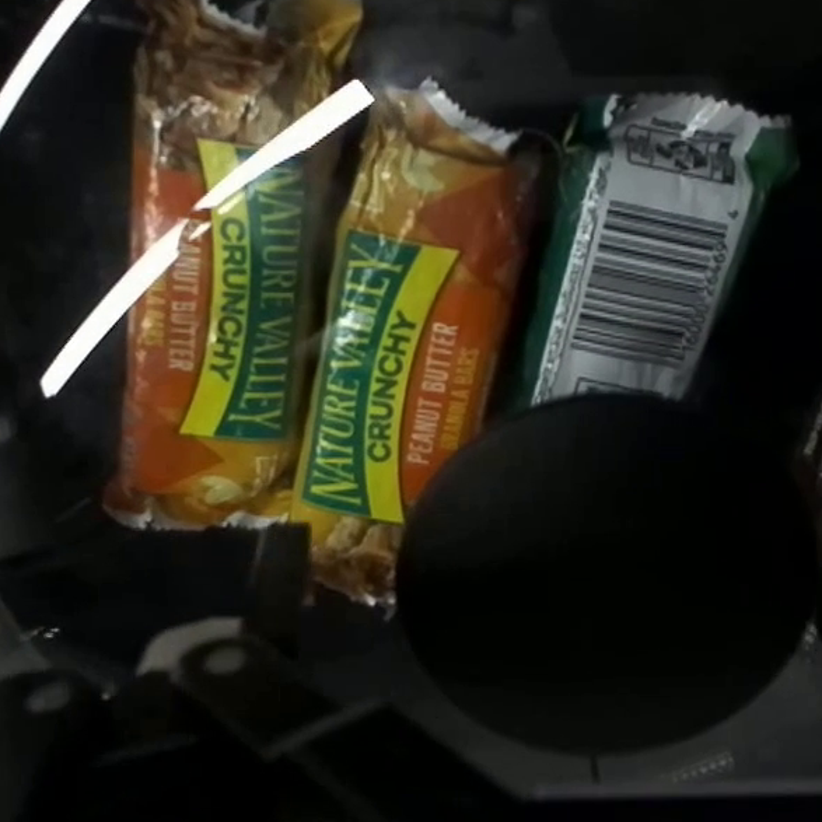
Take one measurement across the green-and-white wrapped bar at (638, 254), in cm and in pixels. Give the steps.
Real size ≈ 3.7 cm
Opposite edges: (550, 235), (734, 276)
Size in the image = √((734 − 550)² + (276 − 235)²) = 189 px
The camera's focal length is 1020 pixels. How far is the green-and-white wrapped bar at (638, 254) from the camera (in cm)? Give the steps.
Distance from the camera = focal length × real size / size in the image = 1020 × 3.7 / 189 = 20.0 cm
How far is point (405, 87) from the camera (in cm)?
22.4
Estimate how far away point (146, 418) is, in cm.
23.1
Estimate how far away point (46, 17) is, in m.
0.213
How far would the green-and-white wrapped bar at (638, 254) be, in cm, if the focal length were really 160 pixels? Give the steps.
Distance from the camera = focal length × real size / size in the image = 160 × 3.7 / 189 = 3.1 cm
